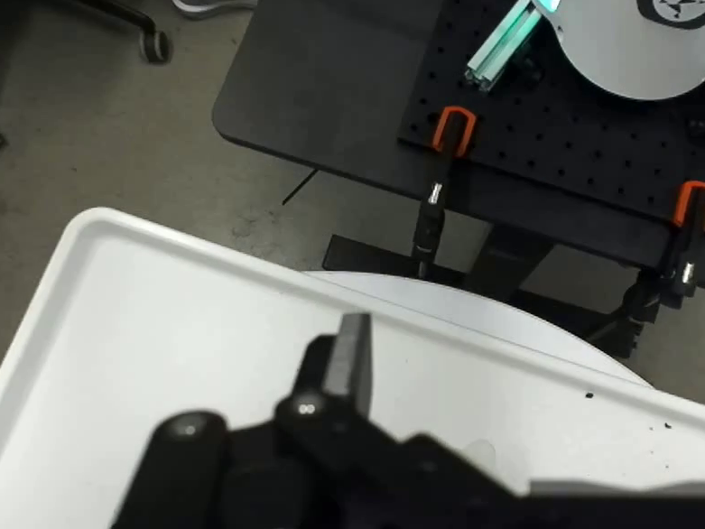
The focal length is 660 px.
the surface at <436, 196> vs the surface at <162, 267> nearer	surface at <436, 196>
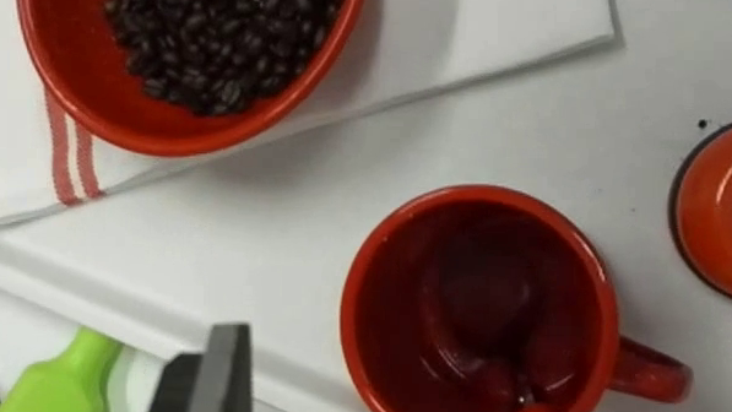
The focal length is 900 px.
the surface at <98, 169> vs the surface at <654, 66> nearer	surface at <654, 66>
